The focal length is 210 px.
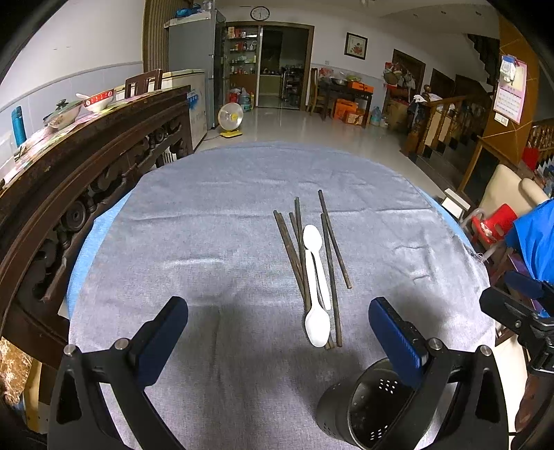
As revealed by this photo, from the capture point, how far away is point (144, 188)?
41.0 cm

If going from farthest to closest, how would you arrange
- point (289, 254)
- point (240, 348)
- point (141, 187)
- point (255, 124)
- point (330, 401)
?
point (255, 124) → point (141, 187) → point (289, 254) → point (240, 348) → point (330, 401)

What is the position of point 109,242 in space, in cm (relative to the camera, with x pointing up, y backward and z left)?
(-0.9, -29.2, 29.4)

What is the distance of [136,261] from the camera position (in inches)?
10.91

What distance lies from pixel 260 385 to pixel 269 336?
0.191 feet

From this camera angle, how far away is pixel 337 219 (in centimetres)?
40.4

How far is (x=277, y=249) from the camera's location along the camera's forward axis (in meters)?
0.320

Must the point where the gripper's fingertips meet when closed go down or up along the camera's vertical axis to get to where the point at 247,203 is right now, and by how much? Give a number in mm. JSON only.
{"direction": "up", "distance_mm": 100}

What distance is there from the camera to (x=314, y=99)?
3750 mm

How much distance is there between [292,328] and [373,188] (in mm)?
477

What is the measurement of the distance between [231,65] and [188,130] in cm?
397.5

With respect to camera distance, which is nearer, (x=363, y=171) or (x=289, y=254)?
(x=289, y=254)

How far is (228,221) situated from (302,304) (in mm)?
194

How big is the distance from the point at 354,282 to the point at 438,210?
1.583ft

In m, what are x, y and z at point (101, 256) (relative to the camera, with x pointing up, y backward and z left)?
(-0.032, -0.269, 0.296)

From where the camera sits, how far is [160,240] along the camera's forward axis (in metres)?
0.313

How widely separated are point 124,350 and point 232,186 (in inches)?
16.69

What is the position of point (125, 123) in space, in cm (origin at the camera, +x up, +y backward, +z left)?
(25.0, -32.8, 32.9)

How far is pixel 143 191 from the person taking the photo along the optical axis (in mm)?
403

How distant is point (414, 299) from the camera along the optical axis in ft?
1.000

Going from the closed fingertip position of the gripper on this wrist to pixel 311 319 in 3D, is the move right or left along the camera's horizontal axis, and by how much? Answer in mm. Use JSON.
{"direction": "right", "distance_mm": 41}

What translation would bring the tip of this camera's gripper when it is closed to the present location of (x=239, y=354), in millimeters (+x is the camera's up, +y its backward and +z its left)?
(-91, -71, 40)

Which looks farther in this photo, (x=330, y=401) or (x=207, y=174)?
(x=207, y=174)

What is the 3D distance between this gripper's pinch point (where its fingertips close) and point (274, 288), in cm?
14.2

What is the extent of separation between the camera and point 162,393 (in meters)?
0.154

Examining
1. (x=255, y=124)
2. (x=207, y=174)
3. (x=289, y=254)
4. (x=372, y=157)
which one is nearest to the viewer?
(x=289, y=254)

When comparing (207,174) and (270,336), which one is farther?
(207,174)
